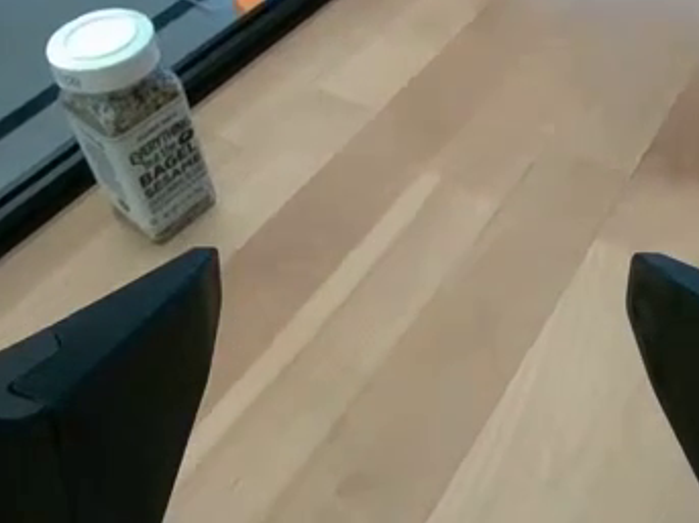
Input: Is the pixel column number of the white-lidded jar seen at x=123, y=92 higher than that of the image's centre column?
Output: No
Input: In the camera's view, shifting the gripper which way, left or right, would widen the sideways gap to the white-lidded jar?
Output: Right
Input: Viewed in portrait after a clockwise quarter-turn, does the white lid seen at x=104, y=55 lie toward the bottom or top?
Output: Top
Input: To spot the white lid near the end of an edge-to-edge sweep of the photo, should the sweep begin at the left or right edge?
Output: Right
